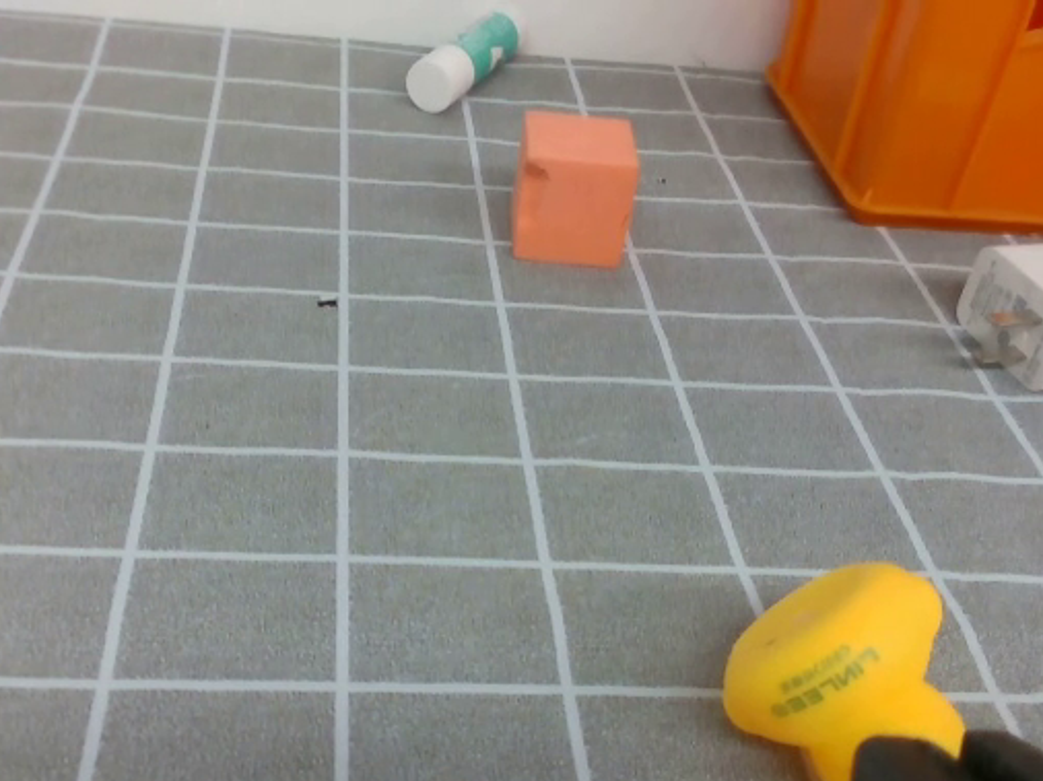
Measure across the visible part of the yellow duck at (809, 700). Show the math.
True size: about 4.0 cm
Endpoints: (742, 731), (932, 646)
Apparent size = sqrt((932 - 742)^2 + (731 - 646)^2) = 208 px
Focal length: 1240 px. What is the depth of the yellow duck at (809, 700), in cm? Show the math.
Distance from the camera = focal length * true size / apparent size = 1240 * 4.0 / 208 = 23.8 cm
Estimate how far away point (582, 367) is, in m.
0.370
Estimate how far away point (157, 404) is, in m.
0.334
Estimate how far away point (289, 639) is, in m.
0.272
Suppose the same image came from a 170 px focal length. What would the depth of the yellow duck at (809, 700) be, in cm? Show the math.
Distance from the camera = focal length * true size / apparent size = 170 * 4.0 / 208 = 3.3 cm
